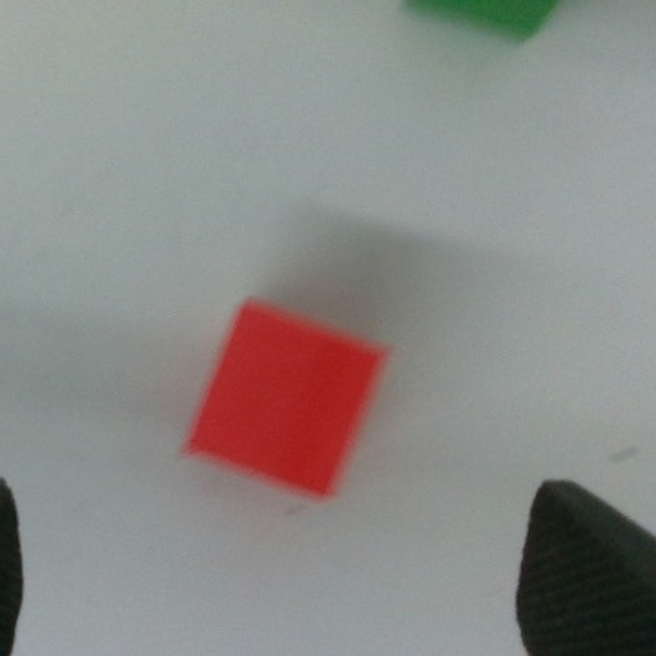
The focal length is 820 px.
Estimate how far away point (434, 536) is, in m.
0.310
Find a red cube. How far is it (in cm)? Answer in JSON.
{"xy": [288, 394], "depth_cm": 22.5}
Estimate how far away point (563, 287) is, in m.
0.316
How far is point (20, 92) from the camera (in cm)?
31.8
